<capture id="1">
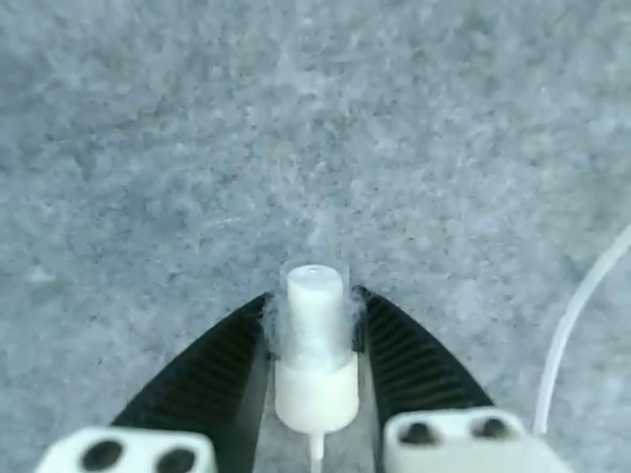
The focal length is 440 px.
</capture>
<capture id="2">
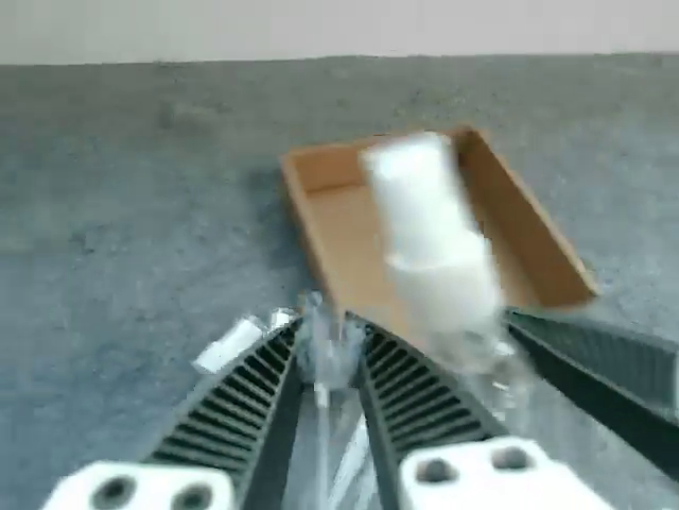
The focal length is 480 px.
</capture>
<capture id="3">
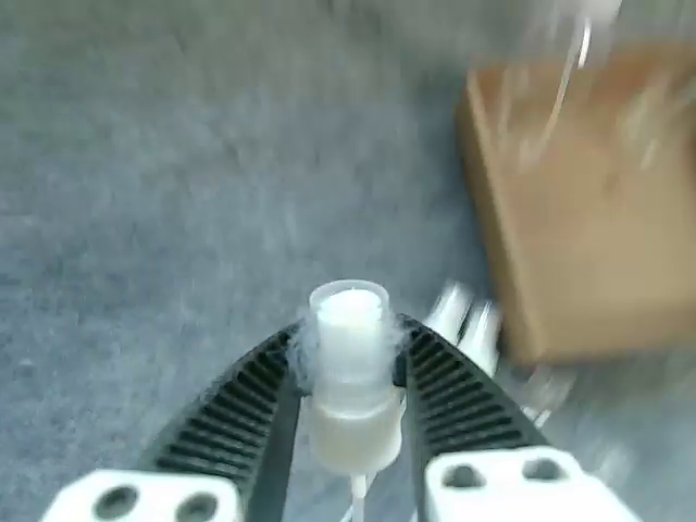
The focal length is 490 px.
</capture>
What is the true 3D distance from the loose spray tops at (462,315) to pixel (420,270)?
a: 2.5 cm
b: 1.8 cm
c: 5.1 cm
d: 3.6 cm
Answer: d
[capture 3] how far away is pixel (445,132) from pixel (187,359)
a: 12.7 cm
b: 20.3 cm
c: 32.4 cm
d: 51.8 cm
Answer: b
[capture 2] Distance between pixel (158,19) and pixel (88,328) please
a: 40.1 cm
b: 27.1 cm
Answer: b
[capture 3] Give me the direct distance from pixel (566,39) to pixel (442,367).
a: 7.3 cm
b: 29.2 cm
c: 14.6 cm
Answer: b
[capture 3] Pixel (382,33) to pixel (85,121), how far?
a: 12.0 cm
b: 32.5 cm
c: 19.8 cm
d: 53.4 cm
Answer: c
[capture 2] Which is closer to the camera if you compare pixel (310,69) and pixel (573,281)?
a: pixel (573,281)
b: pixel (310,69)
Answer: a
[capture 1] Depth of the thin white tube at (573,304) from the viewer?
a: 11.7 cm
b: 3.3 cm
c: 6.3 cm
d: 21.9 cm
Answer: a
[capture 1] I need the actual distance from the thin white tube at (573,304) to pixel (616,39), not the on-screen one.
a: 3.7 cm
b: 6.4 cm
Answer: b
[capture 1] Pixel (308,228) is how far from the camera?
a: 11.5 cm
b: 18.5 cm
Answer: a
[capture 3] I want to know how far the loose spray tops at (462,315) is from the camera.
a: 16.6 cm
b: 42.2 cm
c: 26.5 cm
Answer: c
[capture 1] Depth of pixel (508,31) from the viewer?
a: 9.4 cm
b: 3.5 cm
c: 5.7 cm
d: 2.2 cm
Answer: a
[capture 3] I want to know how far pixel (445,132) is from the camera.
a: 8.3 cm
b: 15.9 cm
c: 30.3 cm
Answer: c
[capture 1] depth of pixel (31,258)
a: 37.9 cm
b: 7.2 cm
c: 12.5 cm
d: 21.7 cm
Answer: c
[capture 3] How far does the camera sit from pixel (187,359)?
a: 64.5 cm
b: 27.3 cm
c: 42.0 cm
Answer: b
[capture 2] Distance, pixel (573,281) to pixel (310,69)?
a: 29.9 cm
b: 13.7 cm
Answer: a
